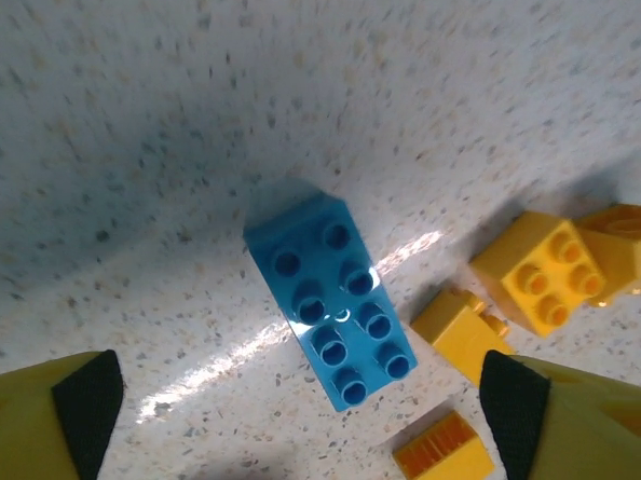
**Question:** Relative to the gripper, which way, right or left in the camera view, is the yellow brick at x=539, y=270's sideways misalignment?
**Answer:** right

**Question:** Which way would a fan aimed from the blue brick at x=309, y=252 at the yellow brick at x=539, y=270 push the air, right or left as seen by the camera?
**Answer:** right

